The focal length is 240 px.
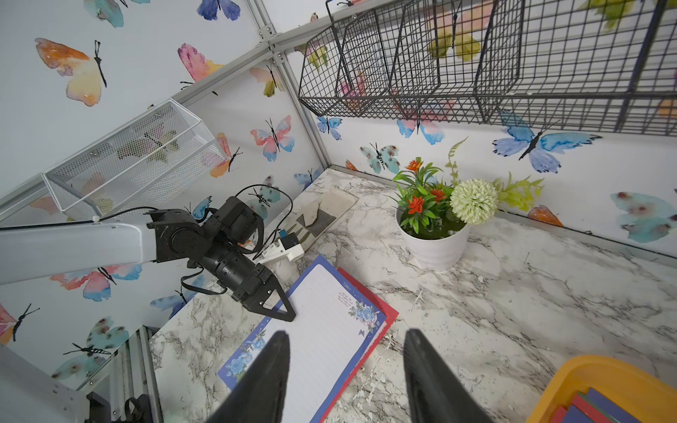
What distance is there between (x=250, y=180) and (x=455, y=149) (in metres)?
0.59

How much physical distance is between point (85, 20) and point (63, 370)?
71.9 centimetres

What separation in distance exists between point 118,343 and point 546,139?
1.05 meters

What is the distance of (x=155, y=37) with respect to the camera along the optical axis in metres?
0.53

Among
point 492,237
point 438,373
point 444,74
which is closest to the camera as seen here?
point 438,373

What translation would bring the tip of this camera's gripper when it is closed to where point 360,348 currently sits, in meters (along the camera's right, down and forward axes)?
(0.034, 0.171, 0.311)

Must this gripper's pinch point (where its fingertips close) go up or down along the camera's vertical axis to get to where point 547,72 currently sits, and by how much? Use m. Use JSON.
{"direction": "up", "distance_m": 0.221}

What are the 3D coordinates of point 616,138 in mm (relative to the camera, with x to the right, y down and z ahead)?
(383, -92, 327)

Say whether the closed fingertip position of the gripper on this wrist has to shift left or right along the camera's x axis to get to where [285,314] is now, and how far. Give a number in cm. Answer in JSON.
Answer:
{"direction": "left", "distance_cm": 9.6}

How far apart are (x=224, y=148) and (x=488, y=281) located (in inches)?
28.01

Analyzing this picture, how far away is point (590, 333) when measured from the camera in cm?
32.6

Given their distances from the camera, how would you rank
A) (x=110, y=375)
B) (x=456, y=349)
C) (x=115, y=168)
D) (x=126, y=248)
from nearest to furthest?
(x=126, y=248) < (x=456, y=349) < (x=115, y=168) < (x=110, y=375)

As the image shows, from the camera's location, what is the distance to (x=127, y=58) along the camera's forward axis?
19.97 inches

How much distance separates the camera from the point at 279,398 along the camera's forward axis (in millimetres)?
83

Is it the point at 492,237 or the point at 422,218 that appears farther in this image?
the point at 492,237

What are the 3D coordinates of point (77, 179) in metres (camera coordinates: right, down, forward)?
(-0.521, -0.055, 0.467)

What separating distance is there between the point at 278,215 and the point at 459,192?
57.1 centimetres

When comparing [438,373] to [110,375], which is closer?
[438,373]

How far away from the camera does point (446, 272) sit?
45.3cm

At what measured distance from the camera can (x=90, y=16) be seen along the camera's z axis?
0.46 meters

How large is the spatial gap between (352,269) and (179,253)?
1.081ft

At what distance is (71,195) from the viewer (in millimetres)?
434

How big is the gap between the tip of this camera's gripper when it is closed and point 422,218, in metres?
0.31

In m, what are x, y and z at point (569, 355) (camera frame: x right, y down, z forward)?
(0.310, 0.183, 0.319)

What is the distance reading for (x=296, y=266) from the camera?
0.60 m

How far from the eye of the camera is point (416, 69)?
43.2cm

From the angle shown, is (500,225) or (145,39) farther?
(145,39)
